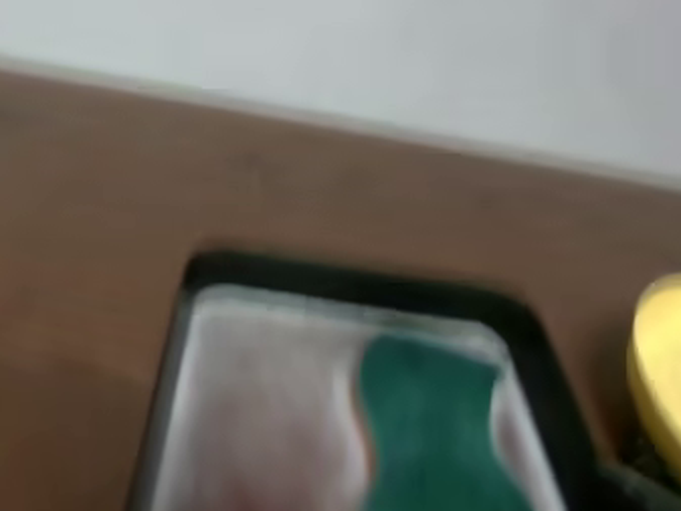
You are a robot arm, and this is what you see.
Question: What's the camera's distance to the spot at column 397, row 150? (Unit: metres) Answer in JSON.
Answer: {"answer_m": 0.59}

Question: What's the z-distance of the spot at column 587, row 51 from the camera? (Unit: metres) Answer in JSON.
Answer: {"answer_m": 0.59}

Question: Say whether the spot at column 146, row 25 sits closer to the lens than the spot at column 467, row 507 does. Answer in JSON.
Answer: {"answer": false}

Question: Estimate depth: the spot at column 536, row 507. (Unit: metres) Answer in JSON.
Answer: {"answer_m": 0.29}

